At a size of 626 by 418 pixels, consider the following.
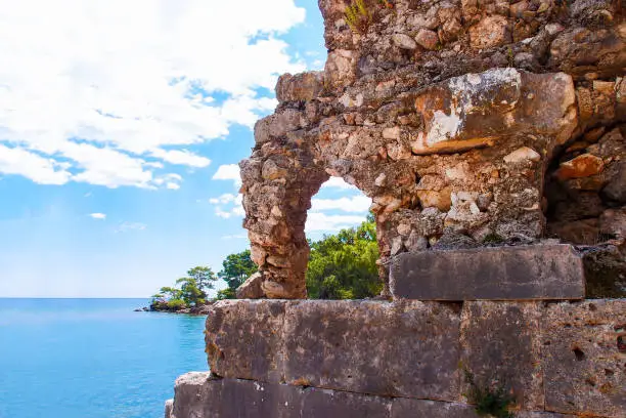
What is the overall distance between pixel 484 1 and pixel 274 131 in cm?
233

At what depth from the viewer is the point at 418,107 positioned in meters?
3.85

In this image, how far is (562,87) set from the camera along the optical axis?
3393 mm

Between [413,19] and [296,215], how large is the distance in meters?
2.33

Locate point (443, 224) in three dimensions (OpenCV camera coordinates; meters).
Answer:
(0.98, 0.12, 3.63)

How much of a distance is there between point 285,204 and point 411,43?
6.64 ft

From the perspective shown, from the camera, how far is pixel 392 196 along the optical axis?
3.96m

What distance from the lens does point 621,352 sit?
233 centimetres

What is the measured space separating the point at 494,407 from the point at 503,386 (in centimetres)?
12

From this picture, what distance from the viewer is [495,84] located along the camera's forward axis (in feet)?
11.3

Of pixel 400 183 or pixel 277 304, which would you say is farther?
pixel 400 183

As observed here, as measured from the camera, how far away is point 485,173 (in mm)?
3527

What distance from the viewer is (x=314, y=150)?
4.64 metres

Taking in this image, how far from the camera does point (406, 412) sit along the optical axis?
2.72m

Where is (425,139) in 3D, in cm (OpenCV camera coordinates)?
(87, -53, 374)

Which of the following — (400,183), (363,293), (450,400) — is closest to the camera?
(450,400)

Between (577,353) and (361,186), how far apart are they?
2152 mm

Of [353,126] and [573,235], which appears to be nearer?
[573,235]

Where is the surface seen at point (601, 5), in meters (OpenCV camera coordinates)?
(2.04, -1.44, 3.41)

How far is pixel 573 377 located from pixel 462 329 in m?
0.57

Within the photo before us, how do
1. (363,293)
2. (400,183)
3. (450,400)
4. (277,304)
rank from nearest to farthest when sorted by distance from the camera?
(450,400), (277,304), (400,183), (363,293)

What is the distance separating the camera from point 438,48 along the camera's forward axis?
4023mm

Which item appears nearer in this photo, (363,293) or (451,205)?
(451,205)
